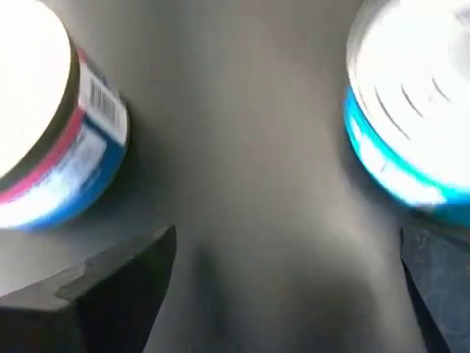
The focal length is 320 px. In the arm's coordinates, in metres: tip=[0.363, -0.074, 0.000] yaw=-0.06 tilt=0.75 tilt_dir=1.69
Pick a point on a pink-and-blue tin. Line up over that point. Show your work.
Pink-and-blue tin: pixel (14, 117)
Spot straight below the gripper: (292, 237)
Offset right in the image: about -0.079 m
Offset up in the image: about 0.029 m
Image right, in the arm's axes = (cos(yaw), sin(yaw)) = (cos(-0.06), sin(-0.06)) = (0.998, -0.060)
Image up, in the arm's axes = (-sin(yaw), cos(yaw)) = (0.060, 0.998)
Move = offset right * image right + offset up * image up = -0.079 * (0.998, -0.060) + 0.029 * (0.060, 0.998) = (-0.077, 0.034) m
Target = tip + move = (0.363, -0.074) + (-0.077, 0.034) = (0.286, -0.040) m
Length of the move = sqrt((-0.077)^2 + 0.034^2) = 0.084 m
Lined up already (within 0.02 m)? 0.084 >= 0.02, so no
